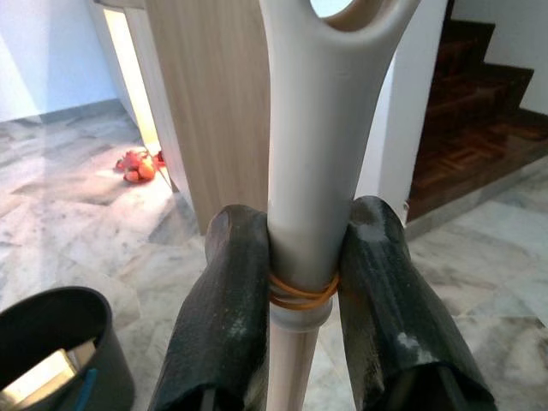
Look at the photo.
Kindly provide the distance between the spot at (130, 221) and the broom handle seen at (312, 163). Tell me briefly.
Looks like 152.8 centimeters.
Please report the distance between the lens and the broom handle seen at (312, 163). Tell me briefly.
7.0 centimeters or so.
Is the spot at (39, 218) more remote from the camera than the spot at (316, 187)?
Yep
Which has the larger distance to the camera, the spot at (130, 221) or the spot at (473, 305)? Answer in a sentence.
It's the spot at (130, 221).
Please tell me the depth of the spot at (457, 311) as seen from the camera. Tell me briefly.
Somewhere near 99.7 centimeters.
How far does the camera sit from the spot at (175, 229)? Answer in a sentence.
The camera is 139.6 centimeters from the spot at (175, 229).
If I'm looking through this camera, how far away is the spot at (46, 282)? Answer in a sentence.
I'd estimate 119.3 centimeters.
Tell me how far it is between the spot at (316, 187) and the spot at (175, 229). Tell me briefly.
Somewhere around 139.1 centimeters.
